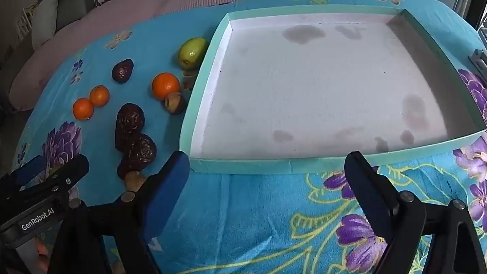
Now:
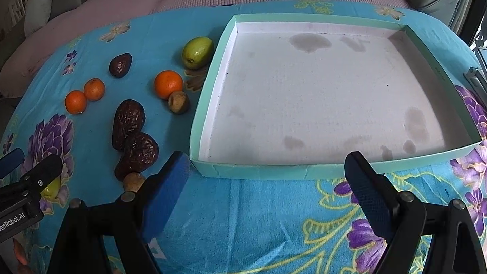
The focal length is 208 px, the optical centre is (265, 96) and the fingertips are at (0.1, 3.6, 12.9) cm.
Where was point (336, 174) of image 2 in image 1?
[326, 168]
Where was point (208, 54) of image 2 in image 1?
[202, 53]
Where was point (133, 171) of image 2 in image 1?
[132, 170]
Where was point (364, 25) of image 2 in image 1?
[361, 12]
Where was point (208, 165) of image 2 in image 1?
[196, 160]
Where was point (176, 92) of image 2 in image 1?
[172, 93]
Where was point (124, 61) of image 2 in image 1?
[125, 67]
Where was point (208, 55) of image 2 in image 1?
[201, 54]
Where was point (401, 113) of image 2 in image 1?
[399, 101]
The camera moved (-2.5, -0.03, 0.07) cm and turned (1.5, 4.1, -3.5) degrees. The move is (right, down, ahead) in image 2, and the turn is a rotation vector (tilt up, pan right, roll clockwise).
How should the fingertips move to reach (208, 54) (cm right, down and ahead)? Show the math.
Same point in image 1: (202, 53)
Lens distortion: small
Without the rotation = (202, 53) rotated by (-1.5, -4.1, 3.5) degrees = (188, 53)
Shift in x = 188 - 208 = -20 px
Pixels from centre = 188 - 265 = -77 px
Depth = (focal length * move right - pixels from centre * move ahead) / shift = (208 * (-2.5) - (-77) * 0.07) / (-20) = (-520 - (-5.39)) / (-20) = -514.61 / (-20) = 25.7 cm
Right of the camera ~ -7.4 cm
Down from the camera ~ -5.5 cm
Offset = (right, down, depth) - fingertips = (-7.4, -5.5, 25.7) - (0.1, 3.6, 12.9) = (-7.5, -9.1, 12.8) cm
Between the fingers? no
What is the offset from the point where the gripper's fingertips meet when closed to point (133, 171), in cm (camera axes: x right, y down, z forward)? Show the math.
Same point in image 1: (132, 170)
Lens distortion: too large to triangulate
Depth ~ 15.2 cm
Right of the camera ~ -12.0 cm
Down from the camera ~ 6.8 cm
Offset = (right, down, depth) - fingertips = (-12.0, 6.8, 15.2) - (0.1, 3.6, 12.9) = (-12.1, 3.2, 2.3) cm
Between the fingers? no
